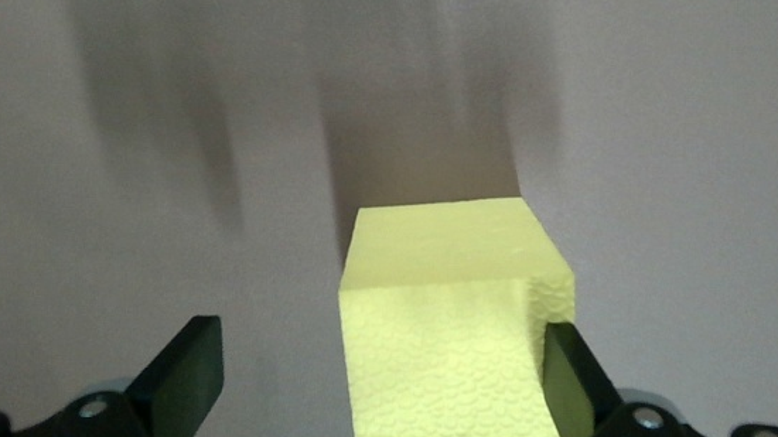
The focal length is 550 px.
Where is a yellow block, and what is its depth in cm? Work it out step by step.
Location: (450, 292)
Edges: (344, 336), (542, 336)
Size in the image = 542 - 344 = 198 px
Real size ≈ 5.0 cm
Distance from the camera = focal length * real size / size in the image = 550 * 5.0 / 198 = 13.9 cm
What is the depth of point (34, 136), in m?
0.19
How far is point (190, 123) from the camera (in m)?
0.19
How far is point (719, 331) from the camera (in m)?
0.21
